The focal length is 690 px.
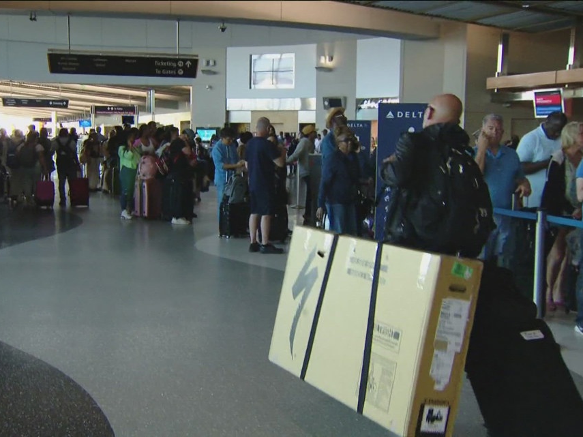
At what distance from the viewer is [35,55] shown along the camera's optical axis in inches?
1038

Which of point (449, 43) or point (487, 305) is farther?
point (449, 43)

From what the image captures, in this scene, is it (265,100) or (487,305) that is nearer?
(487,305)

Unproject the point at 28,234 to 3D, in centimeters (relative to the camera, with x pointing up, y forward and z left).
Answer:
(-24, 1010, 391)

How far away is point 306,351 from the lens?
3.25 metres

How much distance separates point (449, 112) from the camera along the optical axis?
3.28 metres

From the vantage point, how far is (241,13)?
10.7 meters

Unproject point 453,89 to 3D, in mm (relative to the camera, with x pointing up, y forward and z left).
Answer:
(2924, 15713, -3678)

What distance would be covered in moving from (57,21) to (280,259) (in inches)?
838

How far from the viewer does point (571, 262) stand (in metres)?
5.93

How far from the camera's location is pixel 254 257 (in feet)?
27.9

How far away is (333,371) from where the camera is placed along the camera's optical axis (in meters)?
3.09

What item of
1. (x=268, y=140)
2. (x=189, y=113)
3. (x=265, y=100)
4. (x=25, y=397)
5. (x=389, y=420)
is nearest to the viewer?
(x=389, y=420)

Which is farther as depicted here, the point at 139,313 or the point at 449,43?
the point at 449,43

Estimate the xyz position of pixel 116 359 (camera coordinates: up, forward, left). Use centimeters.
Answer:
(-93, 451, 115)

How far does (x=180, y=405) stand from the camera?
12.3 feet

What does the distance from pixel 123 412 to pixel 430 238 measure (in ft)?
6.10

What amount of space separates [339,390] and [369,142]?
8.16 metres

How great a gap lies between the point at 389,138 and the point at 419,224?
165 inches

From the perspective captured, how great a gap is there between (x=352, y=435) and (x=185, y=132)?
12.2m

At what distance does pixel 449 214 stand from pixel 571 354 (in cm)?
224

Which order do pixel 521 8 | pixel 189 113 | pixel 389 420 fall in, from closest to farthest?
pixel 389 420
pixel 521 8
pixel 189 113

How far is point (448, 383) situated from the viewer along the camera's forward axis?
9.22ft
